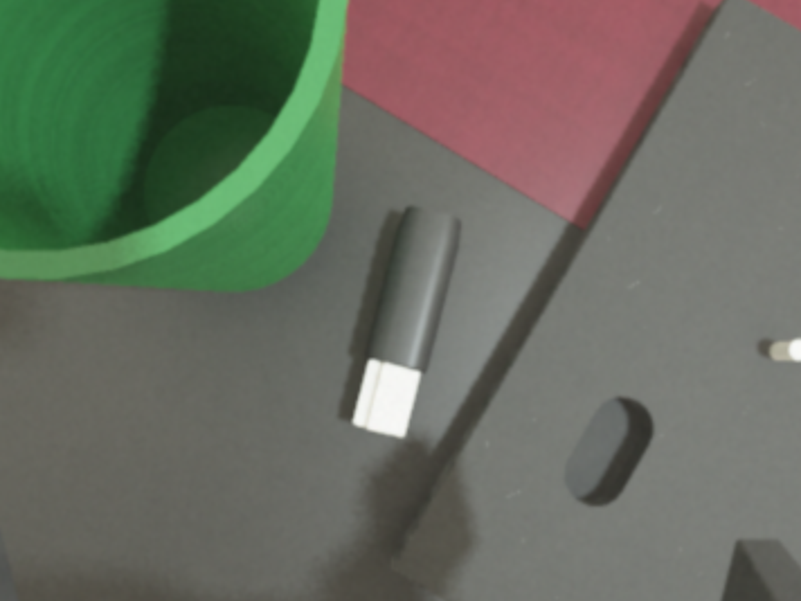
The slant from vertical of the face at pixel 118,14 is 6 degrees.
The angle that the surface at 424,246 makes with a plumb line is 89 degrees.
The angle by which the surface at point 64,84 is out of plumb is 6 degrees.
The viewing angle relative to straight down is 6 degrees.
